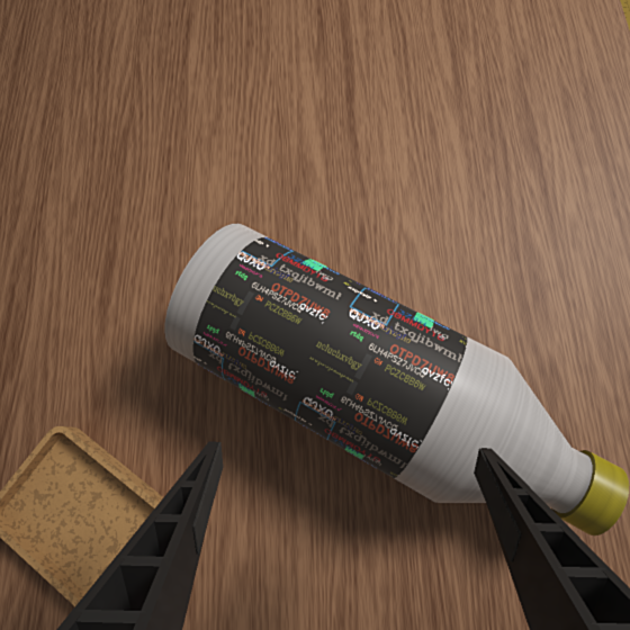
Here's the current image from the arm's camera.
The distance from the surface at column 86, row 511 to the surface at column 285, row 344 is 14 centimetres.
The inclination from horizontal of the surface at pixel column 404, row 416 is 23 deg.
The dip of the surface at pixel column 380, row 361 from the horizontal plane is 0 deg.
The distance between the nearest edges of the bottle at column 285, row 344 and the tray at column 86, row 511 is 7 centimetres.
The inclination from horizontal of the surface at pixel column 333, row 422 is 54 deg.
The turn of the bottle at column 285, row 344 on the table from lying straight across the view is 29 deg.
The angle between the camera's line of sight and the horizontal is 73 deg.
